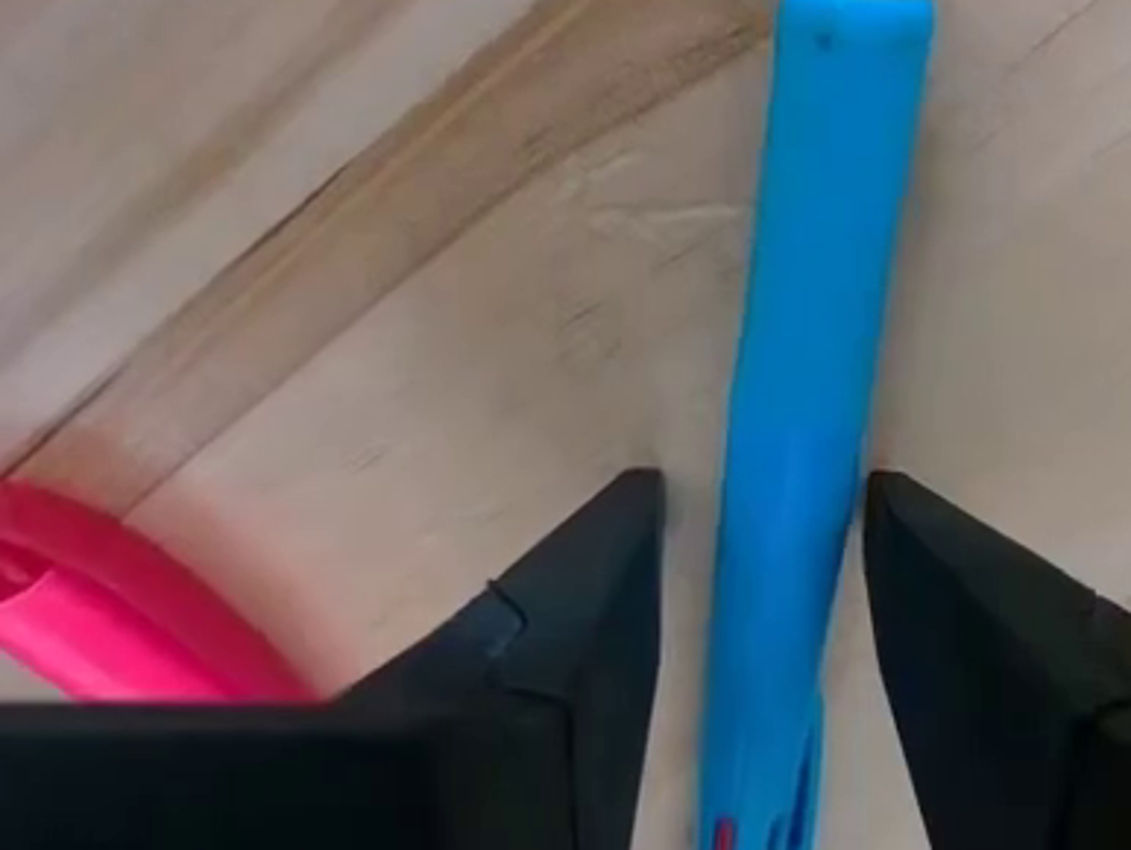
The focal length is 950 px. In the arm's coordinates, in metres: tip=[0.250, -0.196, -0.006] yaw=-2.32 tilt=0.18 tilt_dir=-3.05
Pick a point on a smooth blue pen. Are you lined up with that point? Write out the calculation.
Smooth blue pen: pixel (813, 379)
Going straight down, the gripper lands at: (774, 522)
Offset right in the image ~ 0.000 m
Offset up in the image ~ 0.025 m
Image right, in the arm's axes = (cos(yaw), sin(yaw)) = (cos(-2.32), sin(-2.32)) = (-0.681, -0.732)
Image up, in the arm's axes = (-sin(yaw), cos(yaw)) = (0.732, -0.681)
Move = offset right * image right + offset up * image up = 0.000 * (-0.681, -0.732) + 0.025 * (0.732, -0.681) = (0.018, -0.017) m
Goal = tip + move = (0.250, -0.196) + (0.018, -0.017) = (0.268, -0.213) m
Distance to move = sqrt(0.018**2 + (-0.017)**2) = 0.025 m
Lined up (within 0.02 m)? 0.025 >= 0.02, so no
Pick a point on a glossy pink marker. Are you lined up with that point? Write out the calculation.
Glossy pink marker: pixel (65, 599)
Going straight down, the gripper lands at: (774, 522)
Offset right in the image ~ -0.075 m
Offset up in the image ~ 0.001 m
Image right, in the arm's axes = (cos(yaw), sin(yaw)) = (cos(-2.32), sin(-2.32)) = (-0.681, -0.732)
Image up, in the arm's axes = (-sin(yaw), cos(yaw)) = (0.732, -0.681)
Move = offset right * image right + offset up * image up = -0.075 * (-0.681, -0.732) + 0.001 * (0.732, -0.681) = (0.052, 0.054) m
Goal = tip + move = (0.250, -0.196) + (0.052, 0.054) = (0.302, -0.142) m
Distance to move = sqrt(0.052**2 + 0.054**2) = 0.075 m
Lined up (within 0.02 m)? 0.075 >= 0.02, so no
